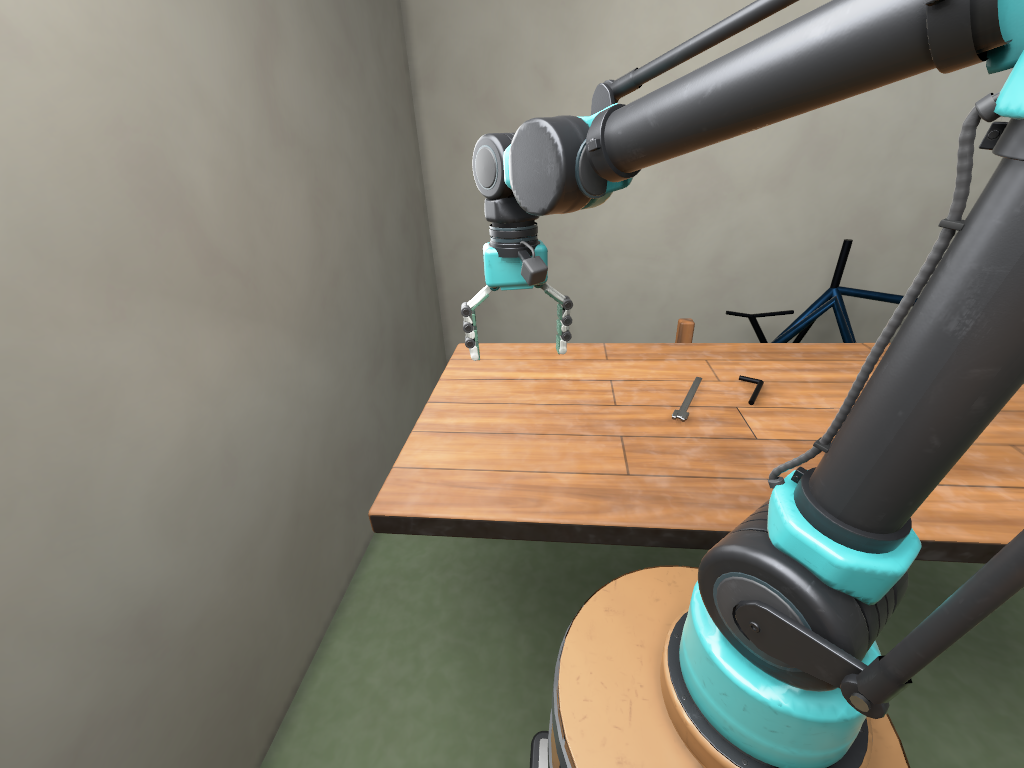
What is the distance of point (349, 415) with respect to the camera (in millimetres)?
1519

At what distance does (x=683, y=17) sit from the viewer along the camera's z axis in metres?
1.869

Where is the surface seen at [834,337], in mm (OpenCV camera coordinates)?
(1764, -254, 2439)

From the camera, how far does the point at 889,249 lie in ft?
7.228

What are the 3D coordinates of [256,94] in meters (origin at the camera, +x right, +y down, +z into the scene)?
(-0.601, -0.681, 1.049)

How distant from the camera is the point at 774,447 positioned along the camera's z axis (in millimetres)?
844

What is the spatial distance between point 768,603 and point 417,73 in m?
2.434

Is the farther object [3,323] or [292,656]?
[292,656]

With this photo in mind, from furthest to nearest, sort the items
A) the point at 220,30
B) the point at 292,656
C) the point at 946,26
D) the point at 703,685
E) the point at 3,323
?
the point at 292,656, the point at 220,30, the point at 3,323, the point at 703,685, the point at 946,26

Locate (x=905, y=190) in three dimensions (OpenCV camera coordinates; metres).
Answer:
(1.834, -0.902, 2.078)

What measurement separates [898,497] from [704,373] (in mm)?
854

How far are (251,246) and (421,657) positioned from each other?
1197mm

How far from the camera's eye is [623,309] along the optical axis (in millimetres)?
2490

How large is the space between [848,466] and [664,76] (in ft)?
7.294

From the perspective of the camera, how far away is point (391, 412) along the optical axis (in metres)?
1.889

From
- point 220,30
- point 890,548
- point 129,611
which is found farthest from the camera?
point 220,30

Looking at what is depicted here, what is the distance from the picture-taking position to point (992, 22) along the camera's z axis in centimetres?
21.0

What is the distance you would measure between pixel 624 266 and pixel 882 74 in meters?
2.212

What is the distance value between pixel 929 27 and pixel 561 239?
2.207m

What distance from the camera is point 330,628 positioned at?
139.2cm

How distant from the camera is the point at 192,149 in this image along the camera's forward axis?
2.858 feet

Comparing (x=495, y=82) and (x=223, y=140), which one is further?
(x=495, y=82)
